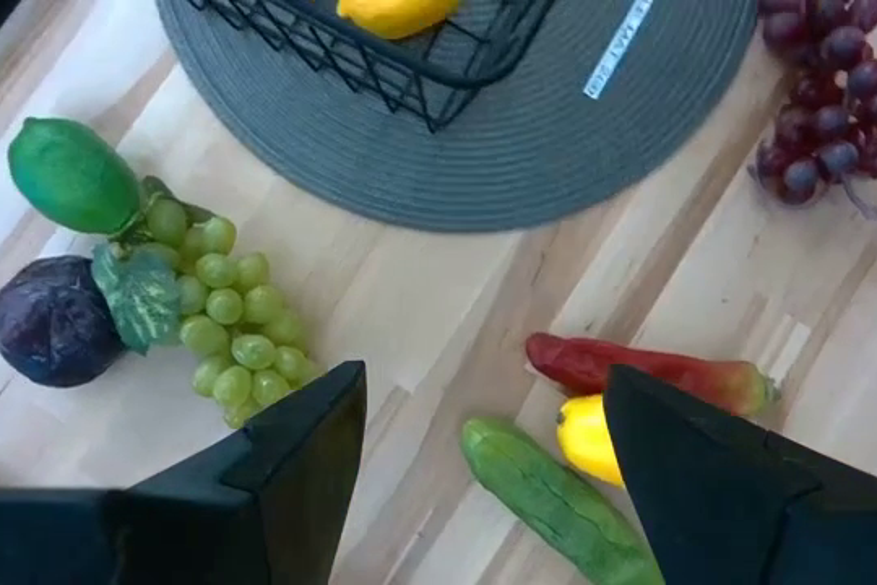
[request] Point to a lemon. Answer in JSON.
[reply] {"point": [585, 439]}
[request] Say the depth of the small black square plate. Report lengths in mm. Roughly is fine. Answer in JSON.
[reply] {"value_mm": null}
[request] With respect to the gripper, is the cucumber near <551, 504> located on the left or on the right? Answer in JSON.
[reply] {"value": "right"}
